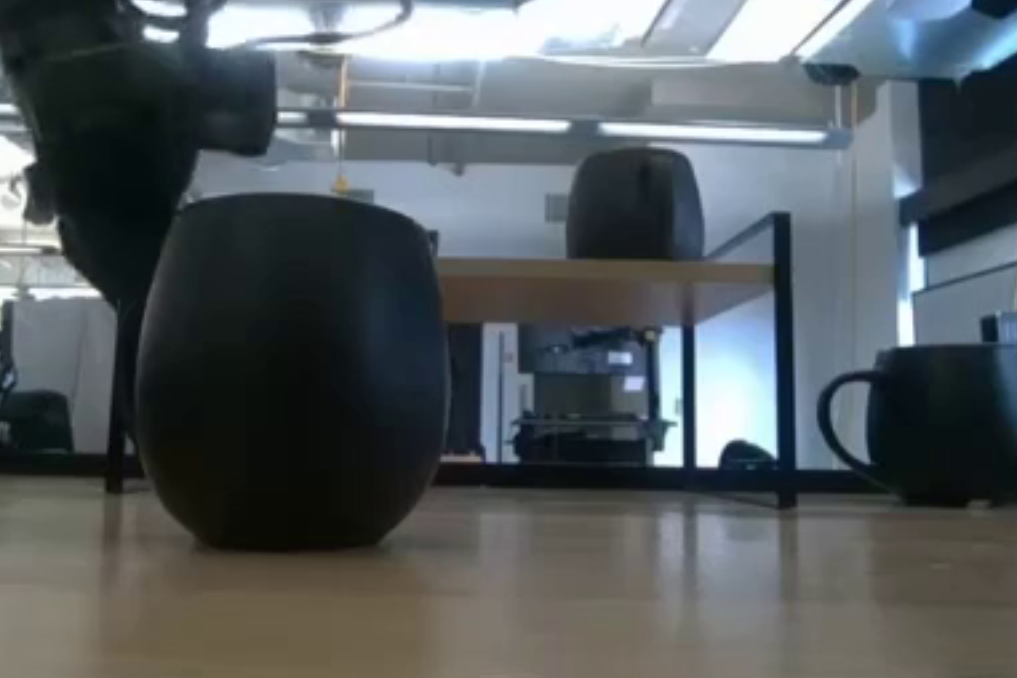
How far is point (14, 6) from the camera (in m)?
0.368
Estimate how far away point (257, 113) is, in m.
0.391
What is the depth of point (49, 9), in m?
0.366
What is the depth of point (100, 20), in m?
0.375
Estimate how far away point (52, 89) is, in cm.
29.4
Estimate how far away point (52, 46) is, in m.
0.297
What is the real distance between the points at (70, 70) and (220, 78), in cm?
9.8
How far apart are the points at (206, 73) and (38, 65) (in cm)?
10.0
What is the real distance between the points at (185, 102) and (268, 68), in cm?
8.1
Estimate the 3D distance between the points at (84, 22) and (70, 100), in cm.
9.6
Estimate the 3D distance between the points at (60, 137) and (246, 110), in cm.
7.9
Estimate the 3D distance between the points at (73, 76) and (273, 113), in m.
0.111
